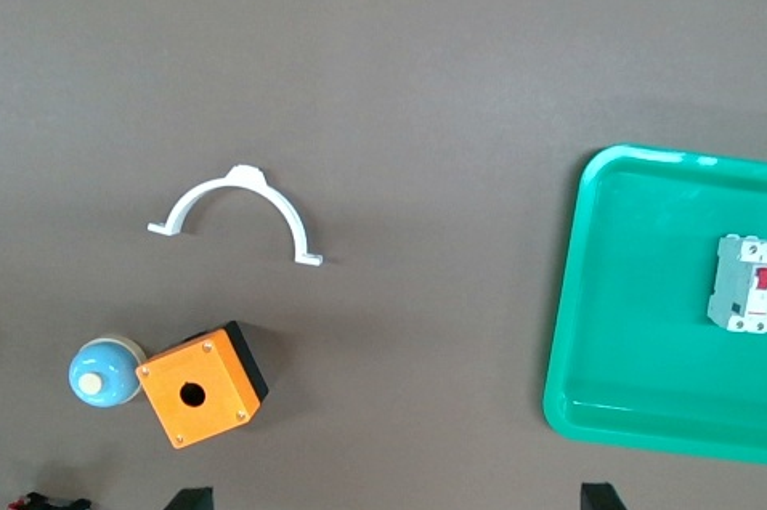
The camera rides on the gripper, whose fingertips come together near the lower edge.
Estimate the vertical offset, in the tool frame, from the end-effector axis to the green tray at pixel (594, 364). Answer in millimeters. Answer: Shift 74 millimeters down.
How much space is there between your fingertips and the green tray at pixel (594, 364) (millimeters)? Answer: Distance is 434 millimeters.
